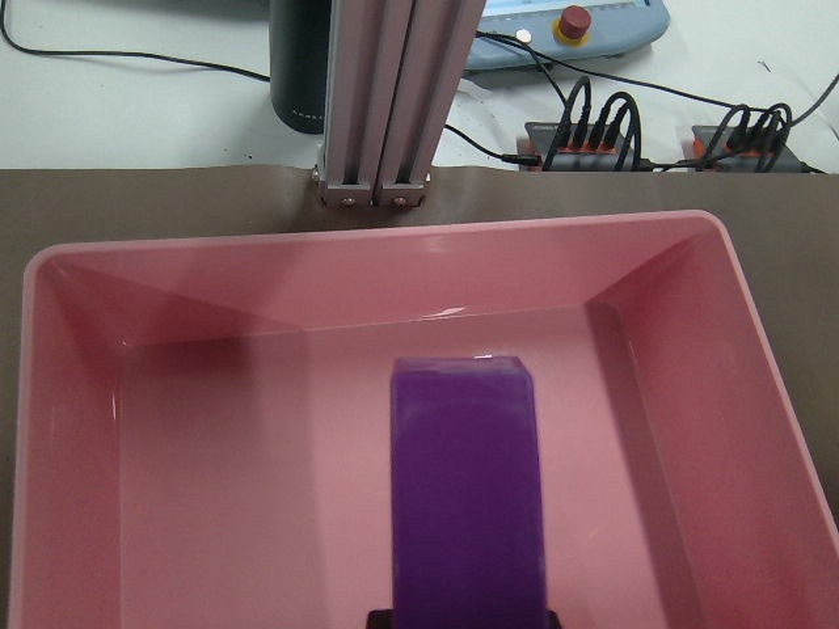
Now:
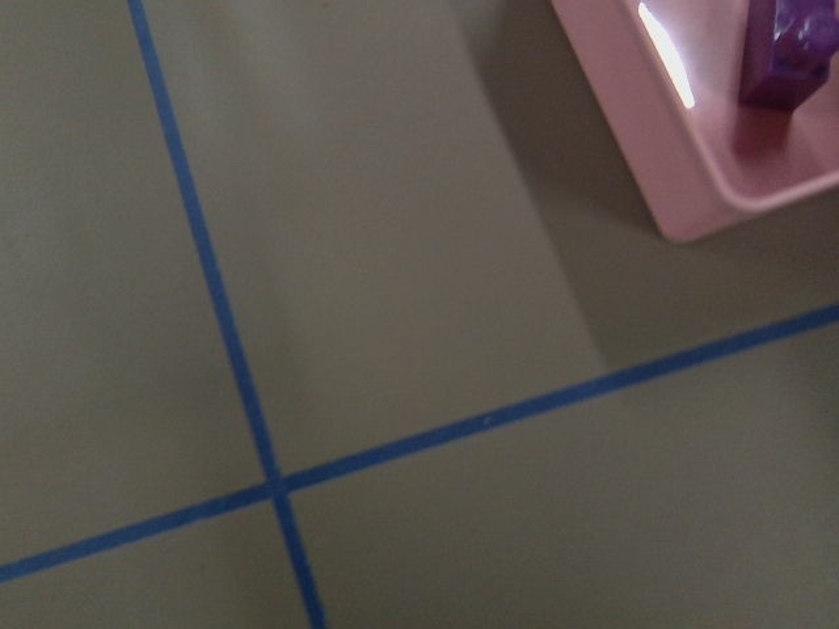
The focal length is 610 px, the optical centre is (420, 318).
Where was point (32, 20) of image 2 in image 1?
out of view
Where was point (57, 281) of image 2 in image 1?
out of view
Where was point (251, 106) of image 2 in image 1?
out of view
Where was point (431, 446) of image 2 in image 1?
out of view
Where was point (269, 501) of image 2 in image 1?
out of view
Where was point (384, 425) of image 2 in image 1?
out of view
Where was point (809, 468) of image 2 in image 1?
out of view
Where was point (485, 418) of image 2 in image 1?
out of view
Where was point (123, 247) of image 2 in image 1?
out of view
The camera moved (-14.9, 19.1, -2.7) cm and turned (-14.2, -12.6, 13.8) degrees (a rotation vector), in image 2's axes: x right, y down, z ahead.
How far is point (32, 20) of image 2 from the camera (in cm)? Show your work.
Same point in image 1: out of view, so can't triangulate
Depth ~ 40.9 cm
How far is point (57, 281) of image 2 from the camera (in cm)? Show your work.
Same point in image 1: out of view, so can't triangulate
Depth ~ 38.2 cm
